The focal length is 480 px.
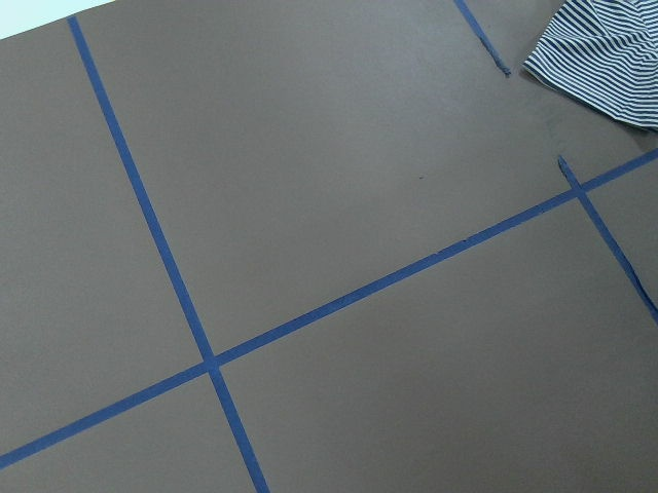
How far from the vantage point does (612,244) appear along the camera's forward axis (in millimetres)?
482

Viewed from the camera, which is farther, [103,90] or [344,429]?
[103,90]

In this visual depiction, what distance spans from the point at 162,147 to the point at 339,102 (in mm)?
187

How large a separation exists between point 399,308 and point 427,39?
0.302 metres

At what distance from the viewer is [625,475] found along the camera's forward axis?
42.7 cm

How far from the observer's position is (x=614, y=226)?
48.7 centimetres

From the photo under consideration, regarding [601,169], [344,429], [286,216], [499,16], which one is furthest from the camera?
[499,16]

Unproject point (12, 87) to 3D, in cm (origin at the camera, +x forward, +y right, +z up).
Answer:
(48.3, -32.2, 16.4)

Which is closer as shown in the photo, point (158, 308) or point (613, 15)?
point (158, 308)

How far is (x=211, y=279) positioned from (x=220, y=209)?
70mm

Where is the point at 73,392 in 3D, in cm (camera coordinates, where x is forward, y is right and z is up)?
(41.6, -22.3, -12.5)

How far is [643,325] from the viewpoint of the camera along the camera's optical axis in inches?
18.22

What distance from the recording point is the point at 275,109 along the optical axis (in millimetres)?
496

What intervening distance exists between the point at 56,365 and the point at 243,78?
330mm

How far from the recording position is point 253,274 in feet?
1.483

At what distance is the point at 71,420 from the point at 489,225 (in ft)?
1.395

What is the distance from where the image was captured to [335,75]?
1.676 ft

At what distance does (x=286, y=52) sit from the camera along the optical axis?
0.514 m

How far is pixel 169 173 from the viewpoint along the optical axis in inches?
18.58

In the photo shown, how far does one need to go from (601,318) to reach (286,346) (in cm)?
30.5

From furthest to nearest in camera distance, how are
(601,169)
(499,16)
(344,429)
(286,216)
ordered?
(499,16) > (601,169) > (286,216) > (344,429)

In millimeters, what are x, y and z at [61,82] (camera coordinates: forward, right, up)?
(489, -275, 171)

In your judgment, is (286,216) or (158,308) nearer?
(158,308)
